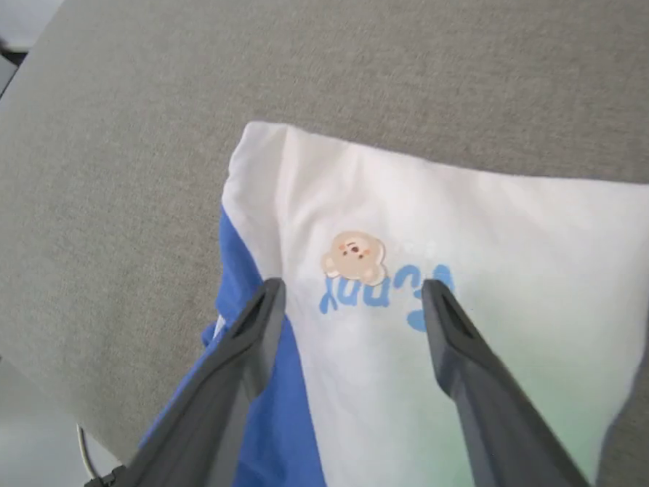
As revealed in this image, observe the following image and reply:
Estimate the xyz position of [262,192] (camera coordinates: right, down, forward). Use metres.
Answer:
(-0.027, -0.023, 0.163)

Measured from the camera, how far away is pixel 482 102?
0.180 m

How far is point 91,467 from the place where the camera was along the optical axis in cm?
66.3

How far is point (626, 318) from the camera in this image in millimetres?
121

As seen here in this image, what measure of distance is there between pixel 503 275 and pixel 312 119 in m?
0.143

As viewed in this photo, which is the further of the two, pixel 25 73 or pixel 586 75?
pixel 25 73

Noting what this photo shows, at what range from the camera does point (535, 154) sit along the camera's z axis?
16.0 cm

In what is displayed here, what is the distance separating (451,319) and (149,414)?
21.7 centimetres

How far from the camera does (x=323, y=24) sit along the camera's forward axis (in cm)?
24.5

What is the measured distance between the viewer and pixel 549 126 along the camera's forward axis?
0.162m

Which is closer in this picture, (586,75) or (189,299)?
(586,75)

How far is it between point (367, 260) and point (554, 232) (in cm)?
7.4

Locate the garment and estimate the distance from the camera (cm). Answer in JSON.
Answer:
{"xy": [509, 237], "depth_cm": 13.4}

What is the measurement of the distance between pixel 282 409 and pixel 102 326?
171 mm

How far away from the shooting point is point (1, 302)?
0.334 m

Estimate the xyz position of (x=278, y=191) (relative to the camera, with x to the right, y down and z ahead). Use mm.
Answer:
(-21, -24, 164)

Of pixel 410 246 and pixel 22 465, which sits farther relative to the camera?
pixel 22 465

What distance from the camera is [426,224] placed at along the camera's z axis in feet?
0.467
